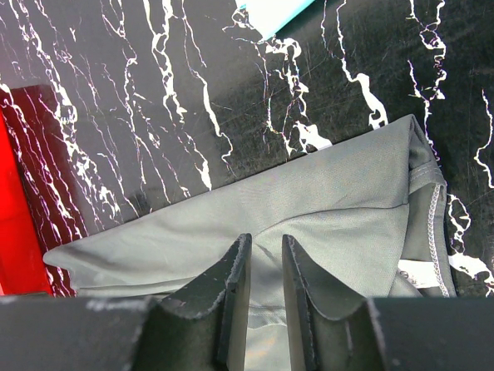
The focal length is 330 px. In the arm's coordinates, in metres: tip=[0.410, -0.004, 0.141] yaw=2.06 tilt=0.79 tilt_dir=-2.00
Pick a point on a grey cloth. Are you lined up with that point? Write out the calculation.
Grey cloth: pixel (361, 202)
Where the gripper would land if lowered vertically: (349, 187)
Gap right in the picture ~ 0.010 m
Gap up in the picture ~ -0.010 m
Picture right, in the arm's axes = (cos(yaw), sin(yaw)) = (cos(2.06), sin(2.06)) = (-0.470, 0.883)
Picture up, in the arm's axes = (-sin(yaw), cos(yaw)) = (-0.883, -0.470)
Move = gap right * picture right + gap up * picture up = 0.010 * (-0.470, 0.883) + (-0.010) * (-0.883, -0.470) = (0.004, 0.014) m
Target = tip + move = (0.410, -0.004) + (0.004, 0.014) = (0.414, 0.010) m
Length of the move = sqrt(0.004**2 + 0.014**2) = 0.015 m
Lined up (within 0.02 m)? 0.015 < 0.02, so yes
